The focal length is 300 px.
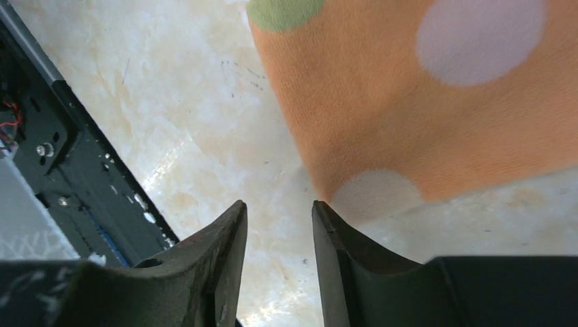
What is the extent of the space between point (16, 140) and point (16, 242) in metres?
0.134

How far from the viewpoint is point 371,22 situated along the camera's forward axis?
13.6cm

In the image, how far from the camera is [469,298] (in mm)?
32

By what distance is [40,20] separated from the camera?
0.246 meters

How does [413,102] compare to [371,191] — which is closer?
[413,102]

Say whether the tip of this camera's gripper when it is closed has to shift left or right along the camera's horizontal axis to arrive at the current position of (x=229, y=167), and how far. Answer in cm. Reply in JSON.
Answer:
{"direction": "left", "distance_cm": 3.7}

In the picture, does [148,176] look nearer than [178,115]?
No

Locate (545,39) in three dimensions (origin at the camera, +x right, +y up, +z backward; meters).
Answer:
(0.100, 0.049, -0.113)

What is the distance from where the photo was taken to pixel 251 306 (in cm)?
22.4

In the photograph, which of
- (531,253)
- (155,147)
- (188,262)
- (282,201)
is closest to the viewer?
(188,262)

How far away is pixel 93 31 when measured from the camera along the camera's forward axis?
0.225m

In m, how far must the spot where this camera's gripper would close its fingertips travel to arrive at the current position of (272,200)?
0.047

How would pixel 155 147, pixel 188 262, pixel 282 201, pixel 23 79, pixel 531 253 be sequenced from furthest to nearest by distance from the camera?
1. pixel 23 79
2. pixel 155 147
3. pixel 282 201
4. pixel 531 253
5. pixel 188 262

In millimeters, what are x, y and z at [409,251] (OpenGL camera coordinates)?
(68, -49, -167)

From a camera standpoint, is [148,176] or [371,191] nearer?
[371,191]

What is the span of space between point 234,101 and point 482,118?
13.6 centimetres

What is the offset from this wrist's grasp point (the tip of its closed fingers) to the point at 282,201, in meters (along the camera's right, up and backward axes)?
(0.000, -0.003, -0.044)

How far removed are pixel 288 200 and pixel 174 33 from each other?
135 millimetres

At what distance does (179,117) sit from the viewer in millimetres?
210

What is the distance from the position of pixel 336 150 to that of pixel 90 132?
21.8 cm

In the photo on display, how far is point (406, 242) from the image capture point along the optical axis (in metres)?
0.167

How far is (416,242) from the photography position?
0.539 feet

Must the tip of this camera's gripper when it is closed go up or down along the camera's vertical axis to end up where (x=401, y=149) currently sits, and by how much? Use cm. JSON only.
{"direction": "up", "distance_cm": 2.8}

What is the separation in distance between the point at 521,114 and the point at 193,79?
18.2 cm

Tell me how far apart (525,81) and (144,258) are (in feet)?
0.947

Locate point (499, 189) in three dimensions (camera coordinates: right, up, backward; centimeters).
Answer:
(10.3, -1.2, -14.3)

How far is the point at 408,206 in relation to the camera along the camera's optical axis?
0.516 feet
